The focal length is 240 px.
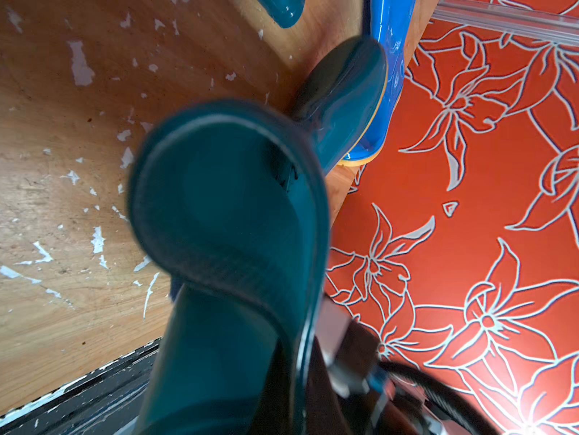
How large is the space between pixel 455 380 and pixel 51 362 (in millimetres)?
835

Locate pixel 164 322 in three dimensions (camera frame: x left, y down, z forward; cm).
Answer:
(13.7, 10.7, 27.5)

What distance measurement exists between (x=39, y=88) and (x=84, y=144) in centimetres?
3.1

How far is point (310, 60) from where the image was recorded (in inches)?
10.85

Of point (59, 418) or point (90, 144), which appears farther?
point (59, 418)

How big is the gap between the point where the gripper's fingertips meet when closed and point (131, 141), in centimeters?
15.7

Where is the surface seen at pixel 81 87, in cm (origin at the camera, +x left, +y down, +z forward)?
(11.0, -6.5, 13.0)

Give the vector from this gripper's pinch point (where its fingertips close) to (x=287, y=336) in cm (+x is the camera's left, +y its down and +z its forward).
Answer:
(0.3, -1.3, -2.0)

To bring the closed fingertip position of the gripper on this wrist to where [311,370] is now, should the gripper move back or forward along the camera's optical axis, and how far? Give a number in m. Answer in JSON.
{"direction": "back", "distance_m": 0.021}

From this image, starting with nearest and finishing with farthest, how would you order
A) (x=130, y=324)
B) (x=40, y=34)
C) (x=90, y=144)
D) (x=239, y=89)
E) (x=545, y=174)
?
1. (x=40, y=34)
2. (x=90, y=144)
3. (x=239, y=89)
4. (x=130, y=324)
5. (x=545, y=174)

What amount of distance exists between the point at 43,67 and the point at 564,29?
91.2 cm

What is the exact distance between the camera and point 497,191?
60.1 centimetres

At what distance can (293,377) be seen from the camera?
73 millimetres

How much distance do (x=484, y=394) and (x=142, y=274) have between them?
2.754 ft

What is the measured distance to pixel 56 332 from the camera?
0.181 metres

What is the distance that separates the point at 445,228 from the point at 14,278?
775 millimetres

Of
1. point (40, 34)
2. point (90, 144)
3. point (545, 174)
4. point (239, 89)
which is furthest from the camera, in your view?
point (545, 174)

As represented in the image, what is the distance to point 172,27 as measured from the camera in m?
0.150

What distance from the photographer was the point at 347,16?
29.5 centimetres

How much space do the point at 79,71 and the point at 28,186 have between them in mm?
63

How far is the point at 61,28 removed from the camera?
0.376 ft

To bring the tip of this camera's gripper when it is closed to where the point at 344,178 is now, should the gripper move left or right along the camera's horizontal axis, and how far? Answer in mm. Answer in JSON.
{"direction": "right", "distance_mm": 136}

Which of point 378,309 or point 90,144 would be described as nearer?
point 90,144

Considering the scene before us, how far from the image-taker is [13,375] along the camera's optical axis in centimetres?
17.1

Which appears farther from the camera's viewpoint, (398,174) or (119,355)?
(398,174)

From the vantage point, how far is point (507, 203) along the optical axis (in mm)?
591

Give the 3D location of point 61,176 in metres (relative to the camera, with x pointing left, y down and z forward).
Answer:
(0.129, -0.022, 0.141)
